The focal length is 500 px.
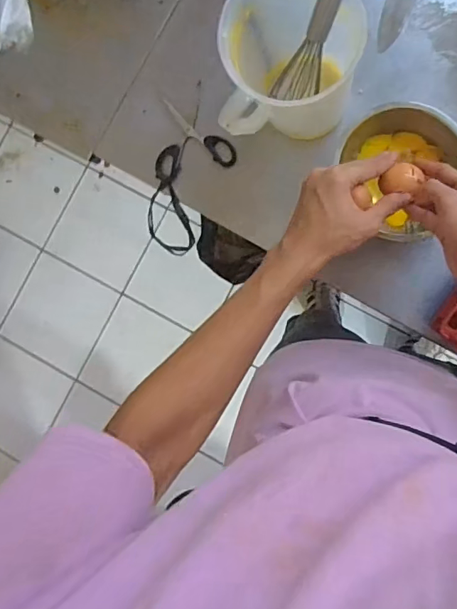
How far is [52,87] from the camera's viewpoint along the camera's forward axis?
76.4 cm

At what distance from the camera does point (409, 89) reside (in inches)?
25.03

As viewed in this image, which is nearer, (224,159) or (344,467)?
(344,467)

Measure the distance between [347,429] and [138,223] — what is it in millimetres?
1422

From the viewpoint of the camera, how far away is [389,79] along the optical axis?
638 millimetres

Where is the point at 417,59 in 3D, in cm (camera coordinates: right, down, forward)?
(26.8, -35.1, 62.6)

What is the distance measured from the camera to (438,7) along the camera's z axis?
606 millimetres

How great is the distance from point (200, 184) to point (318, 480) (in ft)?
1.56

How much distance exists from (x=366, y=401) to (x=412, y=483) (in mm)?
131

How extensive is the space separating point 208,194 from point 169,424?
36.8cm

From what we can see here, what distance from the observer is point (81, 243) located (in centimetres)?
175.7

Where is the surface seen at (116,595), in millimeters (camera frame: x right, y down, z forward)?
(-47, 127, 262)

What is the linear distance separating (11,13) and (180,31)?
262 millimetres

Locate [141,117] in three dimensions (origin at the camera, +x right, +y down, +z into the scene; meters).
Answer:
(-0.125, -0.278, 0.716)

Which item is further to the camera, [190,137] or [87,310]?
[87,310]

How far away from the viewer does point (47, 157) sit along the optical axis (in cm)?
170.1

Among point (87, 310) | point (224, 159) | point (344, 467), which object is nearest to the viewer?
point (344, 467)

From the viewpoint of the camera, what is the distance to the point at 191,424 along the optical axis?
1.487ft

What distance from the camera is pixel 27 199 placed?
177.8 cm

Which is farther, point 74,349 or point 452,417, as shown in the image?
point 74,349

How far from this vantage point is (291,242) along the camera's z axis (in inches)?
19.10

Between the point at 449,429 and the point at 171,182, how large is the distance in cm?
48.7

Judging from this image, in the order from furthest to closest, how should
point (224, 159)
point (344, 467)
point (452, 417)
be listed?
1. point (224, 159)
2. point (452, 417)
3. point (344, 467)
